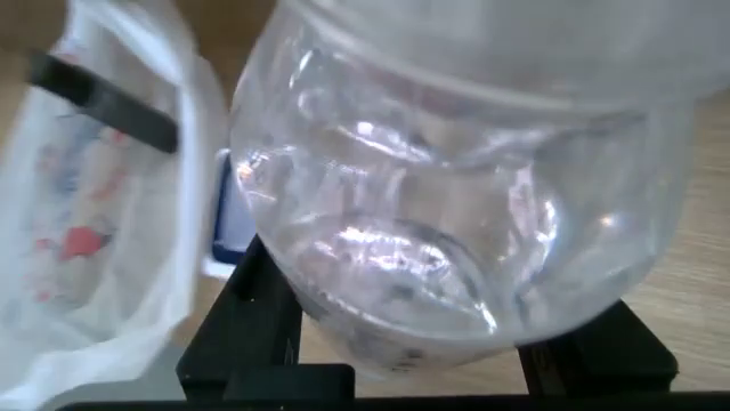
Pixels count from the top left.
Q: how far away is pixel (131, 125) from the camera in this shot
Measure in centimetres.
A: Close to 33.0 centimetres.
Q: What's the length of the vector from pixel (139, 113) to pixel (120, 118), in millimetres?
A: Somewhere around 16 millimetres.
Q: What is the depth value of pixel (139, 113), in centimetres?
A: Roughly 33.3 centimetres.
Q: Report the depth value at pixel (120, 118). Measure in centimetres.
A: 32.3 centimetres, roughly.
